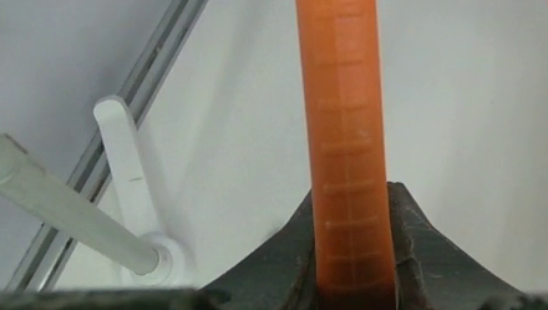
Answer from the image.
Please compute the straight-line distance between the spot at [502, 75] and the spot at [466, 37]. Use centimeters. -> 5.9
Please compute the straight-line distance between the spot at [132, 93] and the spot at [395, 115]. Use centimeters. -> 29.9
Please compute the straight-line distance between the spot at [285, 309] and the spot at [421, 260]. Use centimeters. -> 3.1
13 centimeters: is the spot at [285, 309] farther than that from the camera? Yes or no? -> no
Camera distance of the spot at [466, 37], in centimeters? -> 55.3
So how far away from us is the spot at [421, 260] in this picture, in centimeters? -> 8.8
